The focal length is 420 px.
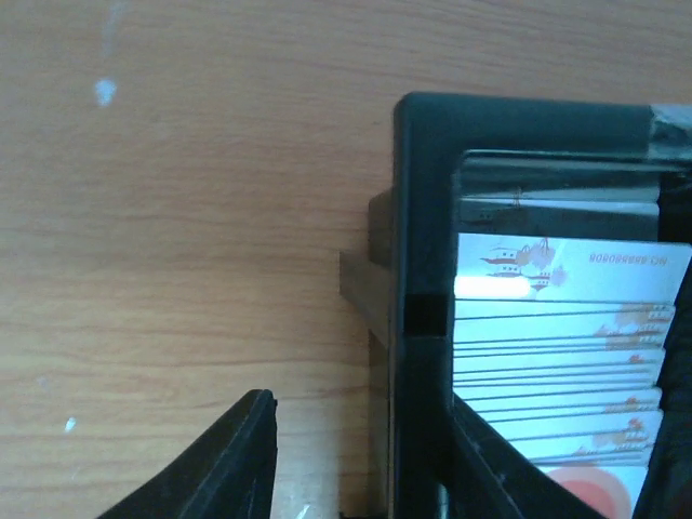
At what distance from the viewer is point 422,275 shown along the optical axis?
7.1cm

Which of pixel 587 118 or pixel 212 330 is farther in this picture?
pixel 212 330

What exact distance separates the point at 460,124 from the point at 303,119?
80 millimetres

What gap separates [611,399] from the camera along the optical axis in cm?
14.5

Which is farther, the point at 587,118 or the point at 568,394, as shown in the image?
the point at 568,394

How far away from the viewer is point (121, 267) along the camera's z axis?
135 mm

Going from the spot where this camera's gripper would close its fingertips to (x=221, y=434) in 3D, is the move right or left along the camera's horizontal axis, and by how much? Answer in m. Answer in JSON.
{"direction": "left", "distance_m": 0.022}

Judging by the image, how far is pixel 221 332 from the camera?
0.140m

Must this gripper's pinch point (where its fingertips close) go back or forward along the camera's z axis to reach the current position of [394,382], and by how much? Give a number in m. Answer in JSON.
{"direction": "back", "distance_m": 0.021}

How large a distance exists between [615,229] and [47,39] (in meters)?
0.190

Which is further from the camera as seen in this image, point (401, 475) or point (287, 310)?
point (287, 310)

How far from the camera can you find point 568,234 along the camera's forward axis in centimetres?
13.7

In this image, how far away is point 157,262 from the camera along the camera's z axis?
5.37 inches

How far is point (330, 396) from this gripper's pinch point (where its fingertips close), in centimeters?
5.3

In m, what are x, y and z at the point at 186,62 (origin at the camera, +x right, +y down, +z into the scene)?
(-0.050, -0.063, 0.134)

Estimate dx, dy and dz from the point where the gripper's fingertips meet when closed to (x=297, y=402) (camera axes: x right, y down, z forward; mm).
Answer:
(-17, 14, 50)

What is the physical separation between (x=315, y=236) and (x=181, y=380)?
65 mm

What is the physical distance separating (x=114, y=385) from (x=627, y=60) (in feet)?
0.694

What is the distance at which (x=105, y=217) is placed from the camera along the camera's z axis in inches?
5.27

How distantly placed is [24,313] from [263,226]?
3.15 inches

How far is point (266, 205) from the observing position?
0.140 m

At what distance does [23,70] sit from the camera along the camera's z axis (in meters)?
0.129

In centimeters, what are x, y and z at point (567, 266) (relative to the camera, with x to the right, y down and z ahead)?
(7.4, 0.2, 13.8)

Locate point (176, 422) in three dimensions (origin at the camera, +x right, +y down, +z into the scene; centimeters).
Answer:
(-5.5, 5.4, 14.0)

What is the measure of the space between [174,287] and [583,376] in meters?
0.140
